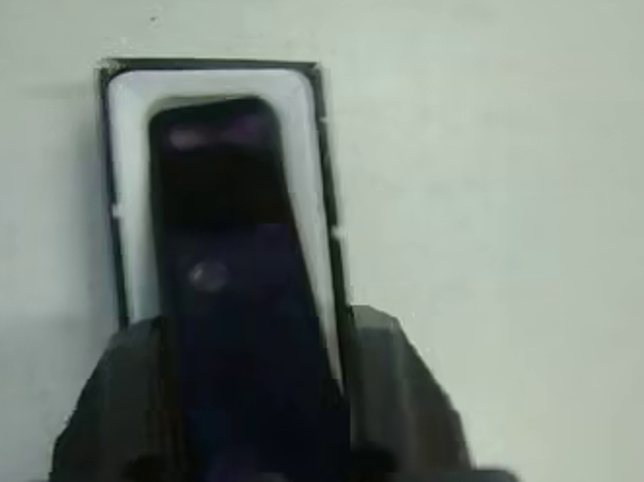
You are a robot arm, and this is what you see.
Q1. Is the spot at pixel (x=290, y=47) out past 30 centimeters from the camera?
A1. No.

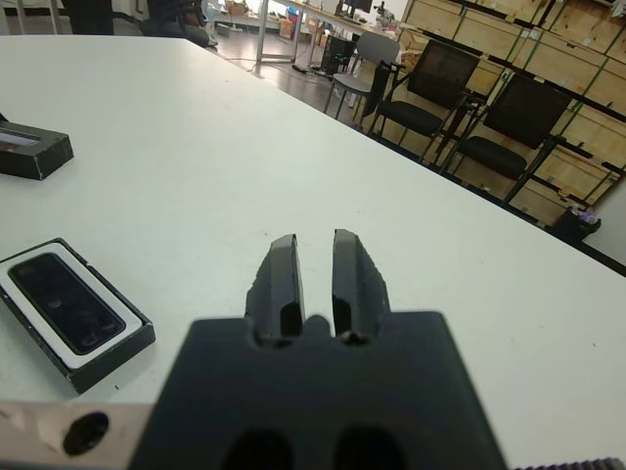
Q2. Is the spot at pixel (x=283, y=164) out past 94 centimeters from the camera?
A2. No.

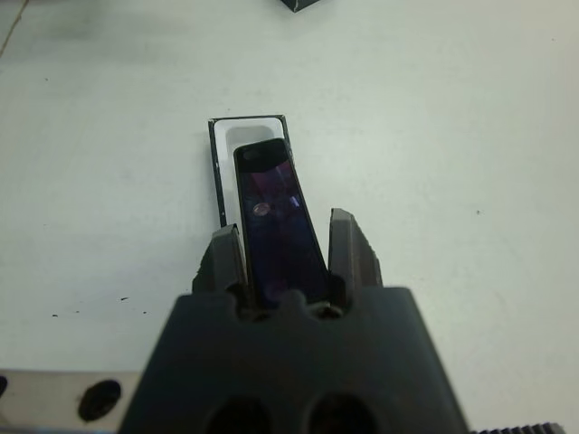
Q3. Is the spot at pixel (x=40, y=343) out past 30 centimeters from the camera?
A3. No.

